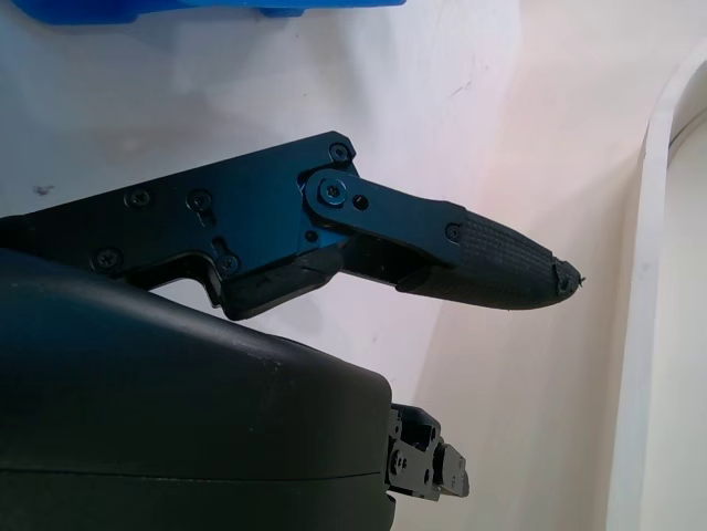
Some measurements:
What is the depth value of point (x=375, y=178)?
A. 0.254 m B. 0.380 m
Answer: B
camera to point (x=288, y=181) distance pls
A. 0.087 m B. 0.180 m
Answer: A
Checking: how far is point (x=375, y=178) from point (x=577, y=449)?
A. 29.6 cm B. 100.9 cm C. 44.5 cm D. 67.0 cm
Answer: D
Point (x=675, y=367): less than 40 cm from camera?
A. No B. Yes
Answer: A
